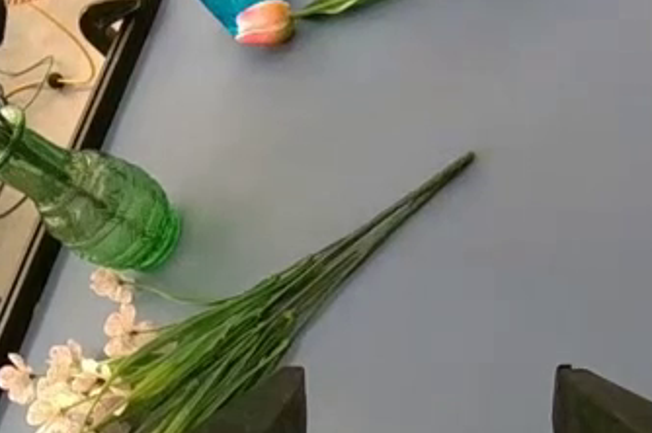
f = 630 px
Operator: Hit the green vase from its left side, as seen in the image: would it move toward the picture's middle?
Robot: Yes
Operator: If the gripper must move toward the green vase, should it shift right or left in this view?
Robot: Left
